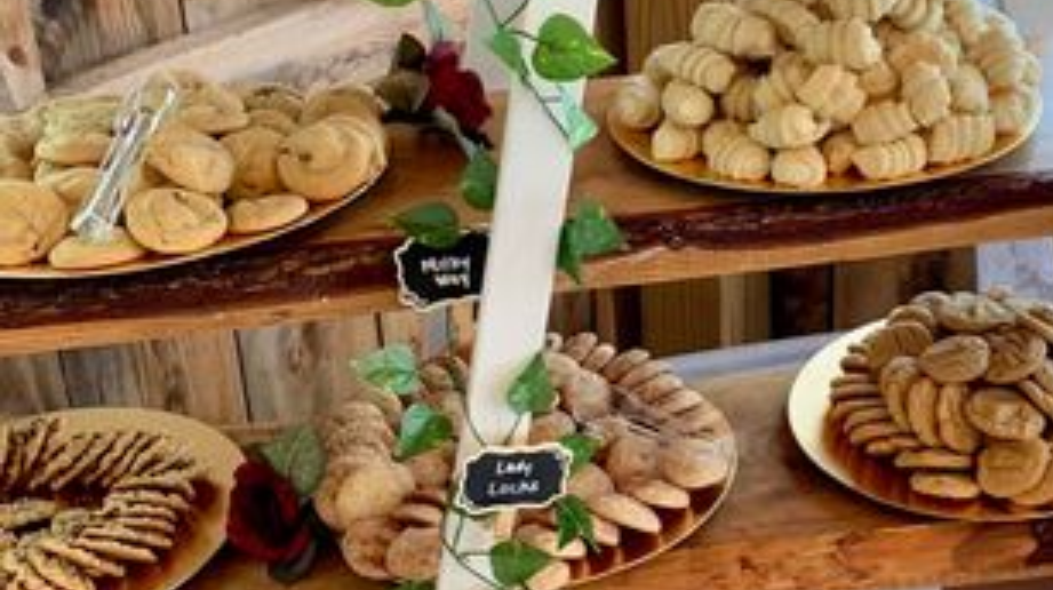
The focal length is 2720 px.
Question: What's the range from the camera to the cookie pile near 835,77? (in meters)
Answer: 2.01 metres.

Question: Would you say the spot at pixel 101,8 sits under 1 metre away from the camera? (yes/no)
Answer: No.

Question: If I drew a straight line from the spot at pixel 344,180 to the cookie pile near 835,77, how long would it be? (in meters)
Answer: 0.37 metres.

Question: camera to the spot at pixel 883,475 distance pls
(in meters)
Answer: 2.16 metres.

Question: So how far away from us is the spot at pixel 800,22 in this picture? (in meters)
Answer: 2.06 metres.

Question: From the camera, how far is the spot at pixel 344,180? (in meters)
Answer: 1.98 metres.

Question: Determine the distance from the spot at pixel 883,475 to the spot at pixel 101,8. (in meters)
Answer: 0.86 metres.

